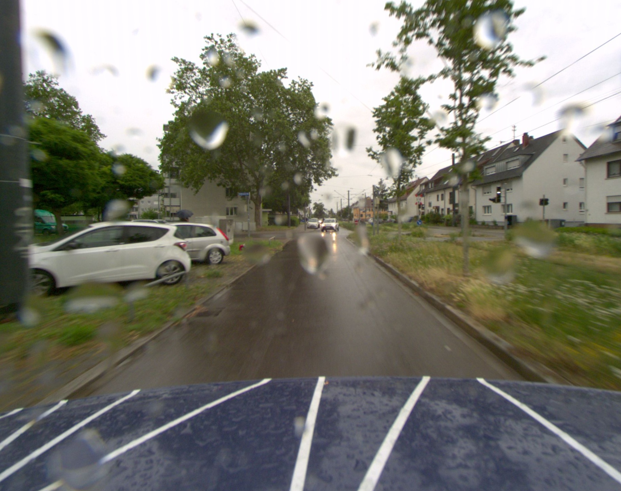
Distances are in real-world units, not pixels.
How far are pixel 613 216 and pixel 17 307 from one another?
34.0 meters

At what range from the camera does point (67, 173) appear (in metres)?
11.0

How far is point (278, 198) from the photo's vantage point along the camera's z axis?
5617 centimetres

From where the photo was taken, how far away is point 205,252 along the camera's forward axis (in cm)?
1033

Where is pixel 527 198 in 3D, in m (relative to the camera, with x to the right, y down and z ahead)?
(24.63, -5.36, 33.89)

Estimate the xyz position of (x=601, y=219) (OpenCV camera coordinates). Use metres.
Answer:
(24.03, -2.18, 24.51)

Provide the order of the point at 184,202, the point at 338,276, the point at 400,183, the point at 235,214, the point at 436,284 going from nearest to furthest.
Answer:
the point at 436,284 → the point at 338,276 → the point at 400,183 → the point at 184,202 → the point at 235,214

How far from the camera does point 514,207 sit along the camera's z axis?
117ft

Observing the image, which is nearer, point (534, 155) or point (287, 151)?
point (287, 151)

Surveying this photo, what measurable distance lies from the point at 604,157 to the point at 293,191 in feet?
94.3

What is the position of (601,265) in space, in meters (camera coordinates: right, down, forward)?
(9.47, 0.64, 9.78)

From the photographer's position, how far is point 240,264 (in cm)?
1158

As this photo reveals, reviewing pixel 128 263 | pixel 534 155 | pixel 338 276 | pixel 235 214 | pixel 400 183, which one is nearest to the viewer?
pixel 128 263

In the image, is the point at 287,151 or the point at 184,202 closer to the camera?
the point at 287,151

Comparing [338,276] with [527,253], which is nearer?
[338,276]

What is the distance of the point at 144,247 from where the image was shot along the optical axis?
7554 millimetres

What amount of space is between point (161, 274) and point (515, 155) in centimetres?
4165

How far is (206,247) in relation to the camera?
34.2ft

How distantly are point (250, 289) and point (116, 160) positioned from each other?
12.6 meters

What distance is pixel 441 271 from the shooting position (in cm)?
804

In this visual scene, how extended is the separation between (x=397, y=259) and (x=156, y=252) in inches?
267

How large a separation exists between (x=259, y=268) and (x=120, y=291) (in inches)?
175

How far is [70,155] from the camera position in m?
10.9
